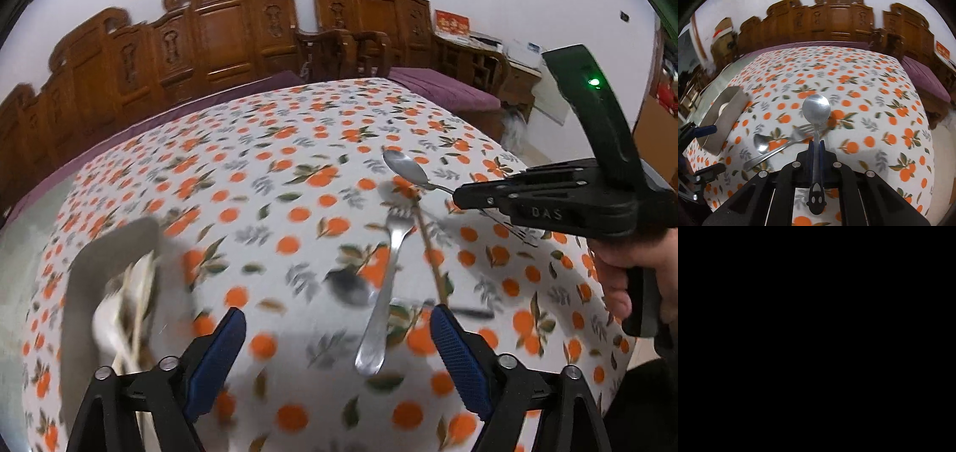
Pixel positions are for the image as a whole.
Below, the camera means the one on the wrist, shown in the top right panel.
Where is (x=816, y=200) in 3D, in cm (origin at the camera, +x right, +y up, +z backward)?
(0.0, -6.1, -6.1)

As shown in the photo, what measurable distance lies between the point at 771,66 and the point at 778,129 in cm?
36.1

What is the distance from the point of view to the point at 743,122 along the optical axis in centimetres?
25.2

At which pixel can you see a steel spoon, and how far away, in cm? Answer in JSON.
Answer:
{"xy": [815, 109], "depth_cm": 16.0}

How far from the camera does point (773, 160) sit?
0.603ft

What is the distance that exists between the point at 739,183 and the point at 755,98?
0.838 ft

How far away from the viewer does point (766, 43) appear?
114.8cm

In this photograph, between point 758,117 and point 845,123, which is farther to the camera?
point 758,117

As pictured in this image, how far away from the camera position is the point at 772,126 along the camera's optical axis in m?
0.232

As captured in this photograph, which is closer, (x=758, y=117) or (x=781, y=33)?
(x=758, y=117)

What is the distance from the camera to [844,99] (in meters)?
0.252

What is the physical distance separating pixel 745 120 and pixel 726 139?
0.087 m

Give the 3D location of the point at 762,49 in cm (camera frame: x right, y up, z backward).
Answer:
(-79.0, 98.6, -118.6)

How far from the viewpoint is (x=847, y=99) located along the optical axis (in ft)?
0.819

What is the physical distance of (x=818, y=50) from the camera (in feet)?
1.557

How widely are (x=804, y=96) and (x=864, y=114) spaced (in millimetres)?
154

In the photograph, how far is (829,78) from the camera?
0.309 metres

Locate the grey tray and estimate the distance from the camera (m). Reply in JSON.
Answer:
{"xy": [730, 107], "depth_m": 0.213}

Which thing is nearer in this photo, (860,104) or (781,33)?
(860,104)
